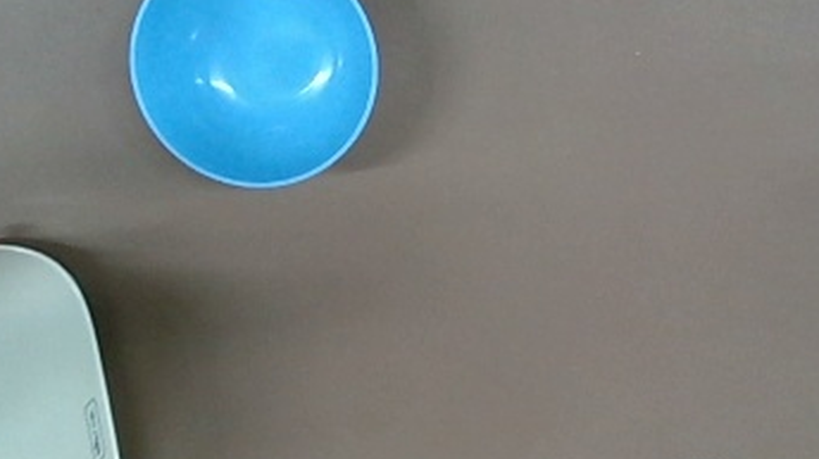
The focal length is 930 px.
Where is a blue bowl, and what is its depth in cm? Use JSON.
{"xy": [253, 51], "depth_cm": 55.2}
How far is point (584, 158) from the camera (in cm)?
56.5
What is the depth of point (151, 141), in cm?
57.0
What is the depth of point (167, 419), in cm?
60.9
